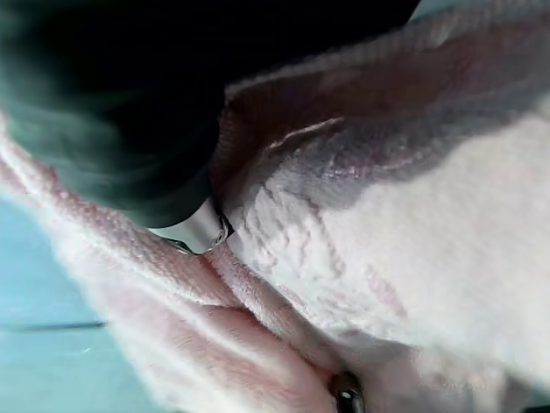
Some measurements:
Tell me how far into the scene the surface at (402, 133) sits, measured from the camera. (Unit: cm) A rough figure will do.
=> ~10cm
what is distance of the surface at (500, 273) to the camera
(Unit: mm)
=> ~84mm
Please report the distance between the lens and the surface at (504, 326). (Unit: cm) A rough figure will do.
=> ~8cm
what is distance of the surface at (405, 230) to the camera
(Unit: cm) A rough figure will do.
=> ~10cm
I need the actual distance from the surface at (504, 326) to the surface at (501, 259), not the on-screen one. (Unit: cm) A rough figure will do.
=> ~2cm
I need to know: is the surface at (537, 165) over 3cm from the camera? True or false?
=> True
